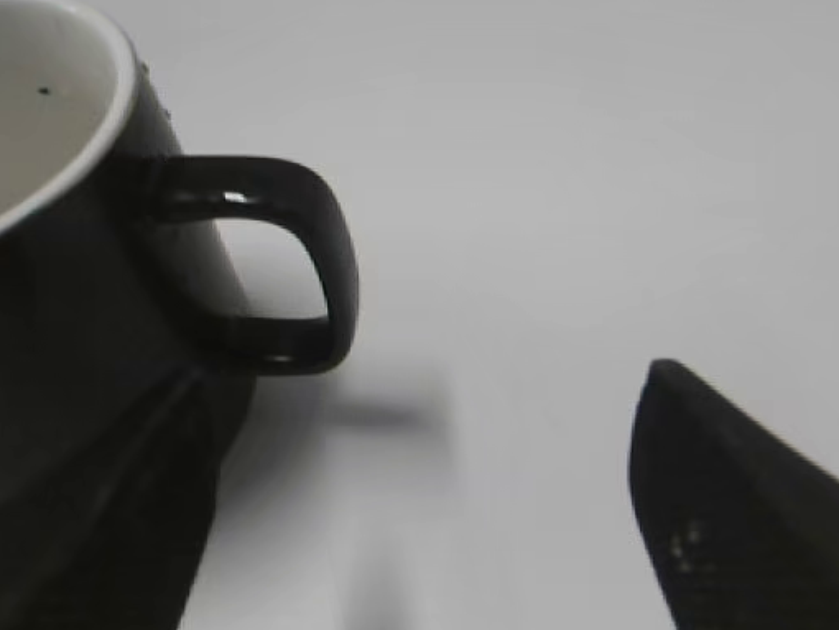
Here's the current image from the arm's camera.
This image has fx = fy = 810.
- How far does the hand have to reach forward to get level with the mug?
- 1.5 cm.
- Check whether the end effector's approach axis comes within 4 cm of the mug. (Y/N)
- N.
